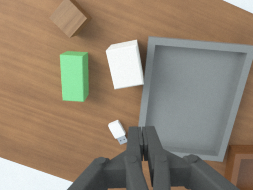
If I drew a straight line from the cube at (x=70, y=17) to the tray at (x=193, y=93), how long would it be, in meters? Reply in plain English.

They're about 0.167 m apart.

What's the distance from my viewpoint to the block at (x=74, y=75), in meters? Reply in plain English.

That's 0.238 m.

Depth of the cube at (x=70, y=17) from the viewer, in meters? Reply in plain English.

The cube at (x=70, y=17) sits about 0.217 m away.

